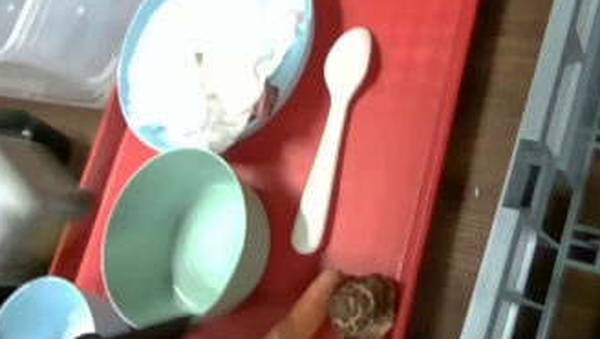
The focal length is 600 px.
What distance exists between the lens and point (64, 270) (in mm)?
491

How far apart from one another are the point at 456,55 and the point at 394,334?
0.169m

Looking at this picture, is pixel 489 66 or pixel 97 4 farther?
pixel 97 4

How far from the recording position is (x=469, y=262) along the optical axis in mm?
331

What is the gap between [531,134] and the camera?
23.3 cm

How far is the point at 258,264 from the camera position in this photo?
0.386m

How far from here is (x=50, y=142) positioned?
0.532m

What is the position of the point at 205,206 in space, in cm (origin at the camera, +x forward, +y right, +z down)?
(42.3, -6.4, 2.5)

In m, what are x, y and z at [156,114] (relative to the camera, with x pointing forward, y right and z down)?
(0.444, -0.103, -0.040)

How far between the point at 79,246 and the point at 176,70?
16.3 cm

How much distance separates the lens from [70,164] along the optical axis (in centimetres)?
54.2

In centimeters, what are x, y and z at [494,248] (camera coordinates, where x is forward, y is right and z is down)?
(22.8, 7.7, 3.1)

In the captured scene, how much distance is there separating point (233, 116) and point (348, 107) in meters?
0.077

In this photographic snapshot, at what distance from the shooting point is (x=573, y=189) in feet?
0.967

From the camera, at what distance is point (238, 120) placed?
398 millimetres

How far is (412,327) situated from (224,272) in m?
0.138

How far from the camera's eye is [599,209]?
298 millimetres

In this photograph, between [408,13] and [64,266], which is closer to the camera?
[408,13]

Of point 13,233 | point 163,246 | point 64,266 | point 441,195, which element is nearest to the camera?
point 13,233

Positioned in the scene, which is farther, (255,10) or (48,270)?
(48,270)

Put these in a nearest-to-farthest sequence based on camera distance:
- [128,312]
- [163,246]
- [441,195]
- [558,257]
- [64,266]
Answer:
[558,257] → [441,195] → [128,312] → [163,246] → [64,266]

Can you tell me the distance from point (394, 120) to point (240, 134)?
0.340 ft

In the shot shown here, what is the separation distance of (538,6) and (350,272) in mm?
201
